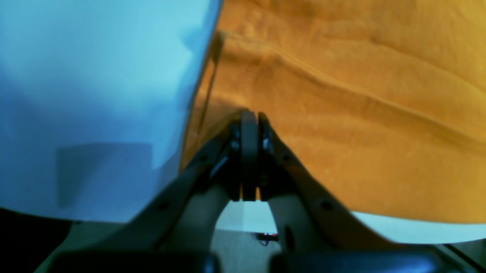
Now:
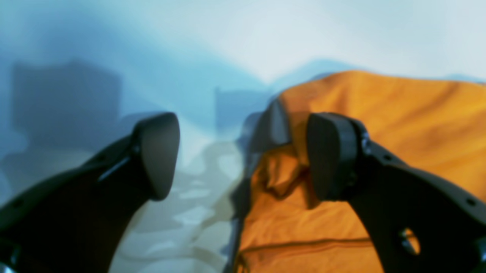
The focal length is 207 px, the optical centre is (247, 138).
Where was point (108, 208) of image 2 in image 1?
on the gripper
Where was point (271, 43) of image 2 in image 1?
out of view
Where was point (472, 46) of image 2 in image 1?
out of view
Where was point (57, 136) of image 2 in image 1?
out of view
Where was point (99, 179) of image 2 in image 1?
on the gripper
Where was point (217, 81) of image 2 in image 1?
out of view
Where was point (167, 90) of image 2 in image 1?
out of view
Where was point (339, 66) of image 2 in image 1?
out of view
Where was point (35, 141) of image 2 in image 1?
out of view
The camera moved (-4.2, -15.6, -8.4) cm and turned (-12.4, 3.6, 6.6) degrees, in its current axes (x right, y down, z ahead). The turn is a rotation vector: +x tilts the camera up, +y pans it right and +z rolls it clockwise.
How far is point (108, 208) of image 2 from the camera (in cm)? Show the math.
Same point in image 1: it moves with the camera, so can't triangulate
Depth by eye ≈ 6.6 cm
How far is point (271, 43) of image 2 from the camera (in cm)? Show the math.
Same point in image 1: out of view, so can't triangulate
Depth by eye ≈ 12.7 cm
